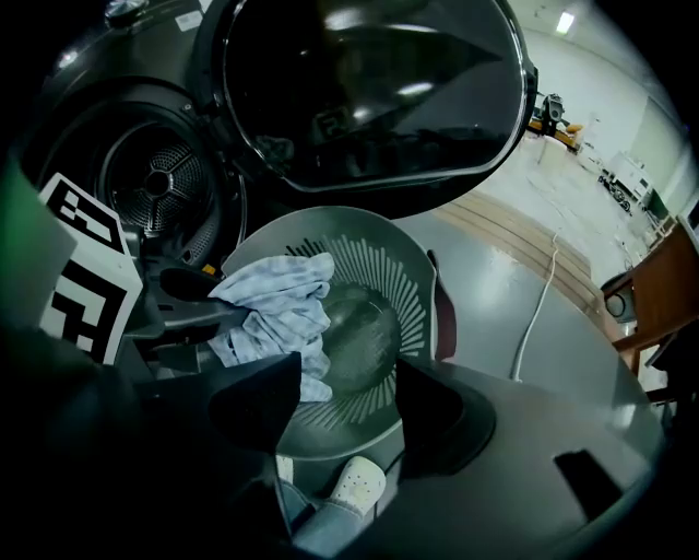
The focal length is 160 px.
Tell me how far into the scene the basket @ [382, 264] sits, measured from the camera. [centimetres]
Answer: about 29.0 cm
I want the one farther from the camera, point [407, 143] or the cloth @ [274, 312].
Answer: point [407, 143]
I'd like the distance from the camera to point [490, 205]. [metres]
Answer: about 0.675 m
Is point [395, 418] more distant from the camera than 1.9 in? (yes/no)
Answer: yes
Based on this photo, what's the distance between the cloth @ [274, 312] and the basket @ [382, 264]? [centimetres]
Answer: about 20.2 cm
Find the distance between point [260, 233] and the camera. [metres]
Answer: about 0.275 m
